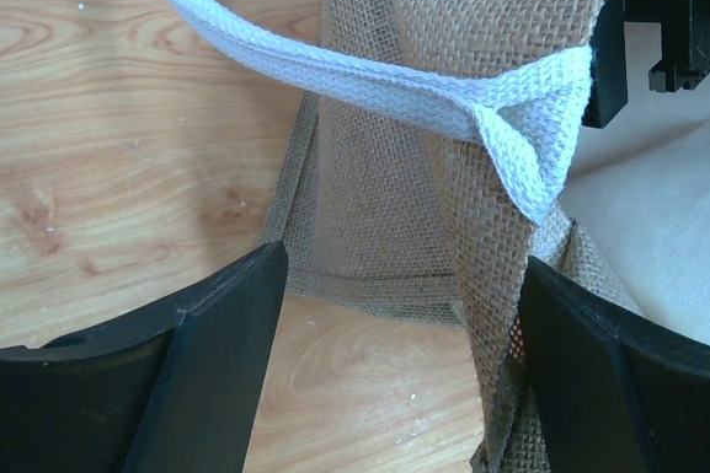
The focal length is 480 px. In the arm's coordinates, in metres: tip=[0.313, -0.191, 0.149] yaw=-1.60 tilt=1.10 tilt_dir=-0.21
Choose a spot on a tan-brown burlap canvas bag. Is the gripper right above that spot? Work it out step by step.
Tan-brown burlap canvas bag: at (398, 219)
Going straight down, the gripper lands at: (370, 267)
Offset right in the picture ≈ 0.006 m
Offset up in the picture ≈ 0.016 m
Picture right, in the arm's axes = (cos(yaw), sin(yaw)) = (cos(-1.60), sin(-1.60)) = (-0.029, -1.000)
Picture up, in the arm's axes = (-sin(yaw), cos(yaw)) = (1.000, -0.029)
Move = offset right · picture right + offset up · picture up = 0.006 · (-0.029, -1.000) + 0.016 · (1.000, -0.029) = (0.016, -0.006) m
Goal = tip + move = (0.313, -0.191) + (0.016, -0.006) = (0.329, -0.197) m
Distance to move = √(0.016² + (-0.006)²) = 0.017 m
Lined up (within 0.02 m)? 0.017 < 0.02, so yes
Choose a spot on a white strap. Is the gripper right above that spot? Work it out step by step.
White strap: at (529, 136)
Going straight down, the gripper lands at: (370, 267)
Offset right in the picture ≈ 0.008 m
Offset up in the picture ≈ 0.022 m
Picture right, in the arm's axes = (cos(yaw), sin(yaw)) = (cos(-1.60), sin(-1.60)) = (-0.029, -1.000)
Picture up, in the arm's axes = (-sin(yaw), cos(yaw)) = (1.000, -0.029)
Move = offset right · picture right + offset up · picture up = 0.008 · (-0.029, -1.000) + 0.022 · (1.000, -0.029) = (0.022, -0.009) m
Goal = tip + move = (0.313, -0.191) + (0.022, -0.009) = (0.335, -0.200) m
Distance to move = √(0.022² + (-0.009)²) = 0.024 m
Lined up (within 0.02 m)? 0.024 ≥ 0.02, so no
